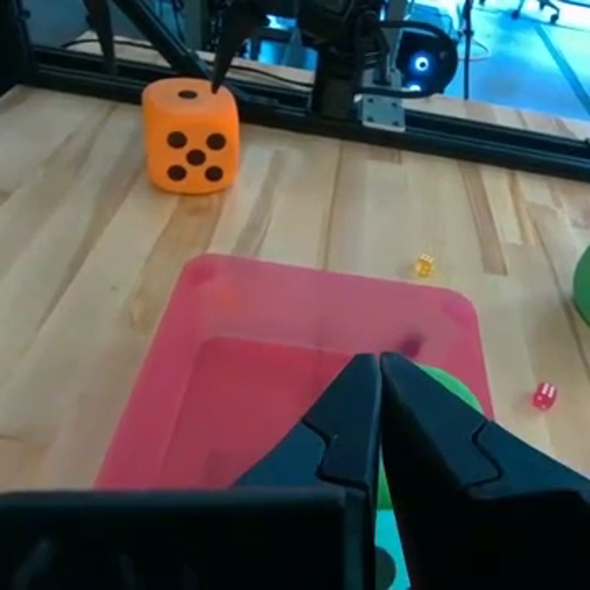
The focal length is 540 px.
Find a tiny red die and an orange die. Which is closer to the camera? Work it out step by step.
Tiny red die: pixel (543, 399), depth ≈ 37.3 cm
Orange die: pixel (189, 113), depth ≈ 44.7 cm
Compare the depths: 37.3 < 44.7
Closer: tiny red die
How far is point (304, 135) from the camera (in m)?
0.61
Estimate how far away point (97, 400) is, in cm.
32.5
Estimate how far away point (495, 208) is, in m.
0.56
